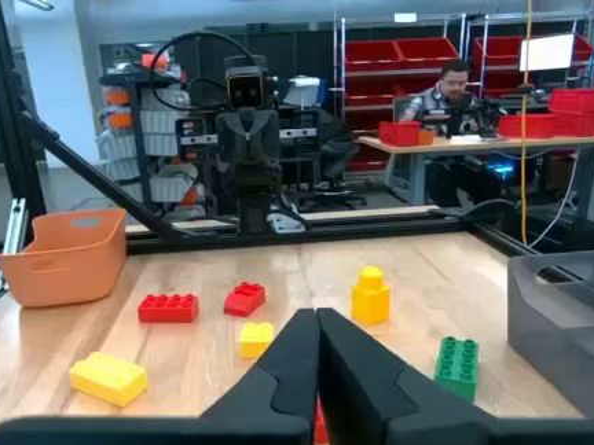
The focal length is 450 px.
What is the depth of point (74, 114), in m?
3.91
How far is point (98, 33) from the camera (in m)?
3.90
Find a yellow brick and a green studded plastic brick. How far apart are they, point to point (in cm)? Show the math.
Yellow brick: pixel (107, 378), depth ~ 38.1 cm
Green studded plastic brick: pixel (455, 377), depth ~ 35.8 cm
Difference across the image ~ 28.9 cm
Depth difference = 38.1 - 35.8 = 2.3 cm
Distance = sqrt(difference across the image**2 + depth difference**2) = sqrt(28.9**2 + 2.3**2) = 29.0 cm
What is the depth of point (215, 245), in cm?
73.3
